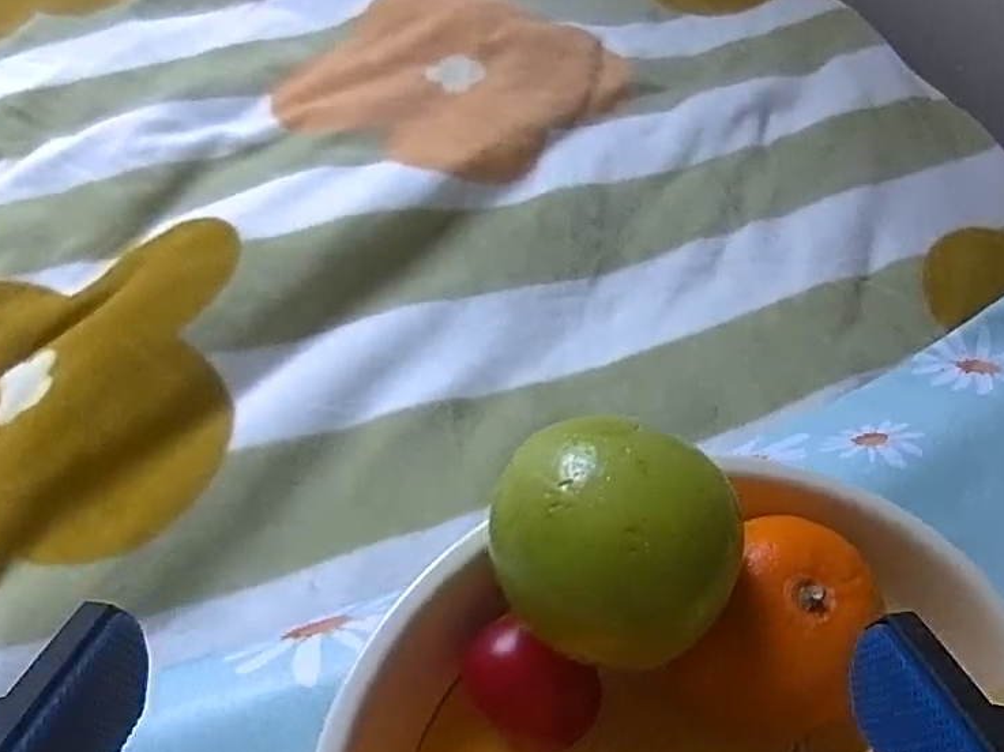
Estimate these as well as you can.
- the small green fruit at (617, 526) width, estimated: 5.4 cm
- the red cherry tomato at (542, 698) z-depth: 18.4 cm
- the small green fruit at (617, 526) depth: 16.0 cm
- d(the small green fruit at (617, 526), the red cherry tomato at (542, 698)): 5.3 cm
